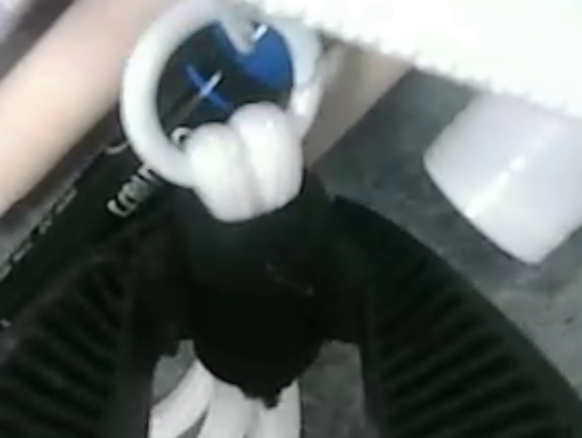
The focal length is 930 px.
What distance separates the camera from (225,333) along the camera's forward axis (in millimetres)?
122

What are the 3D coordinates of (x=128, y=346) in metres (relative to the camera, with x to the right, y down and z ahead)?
(-0.018, 0.014, 0.105)

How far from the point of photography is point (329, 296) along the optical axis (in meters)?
0.120

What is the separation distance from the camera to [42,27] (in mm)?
114

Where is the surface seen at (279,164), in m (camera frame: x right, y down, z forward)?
(-0.001, -0.006, 0.109)

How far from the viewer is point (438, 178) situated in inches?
4.36

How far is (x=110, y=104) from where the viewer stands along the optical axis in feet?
0.367

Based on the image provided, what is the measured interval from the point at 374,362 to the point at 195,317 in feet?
0.096

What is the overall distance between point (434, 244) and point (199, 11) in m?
0.049

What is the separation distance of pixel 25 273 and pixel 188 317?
0.072 ft

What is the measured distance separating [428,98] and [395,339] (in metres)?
0.032

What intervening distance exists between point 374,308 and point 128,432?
3.0 centimetres

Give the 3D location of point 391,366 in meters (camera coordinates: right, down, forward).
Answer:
(0.010, 0.015, 0.100)

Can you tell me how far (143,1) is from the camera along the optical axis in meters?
0.103

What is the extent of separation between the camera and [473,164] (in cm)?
10.9

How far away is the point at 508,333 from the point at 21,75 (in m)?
0.063

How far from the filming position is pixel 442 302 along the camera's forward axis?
0.108m

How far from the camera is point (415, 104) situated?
0.118m
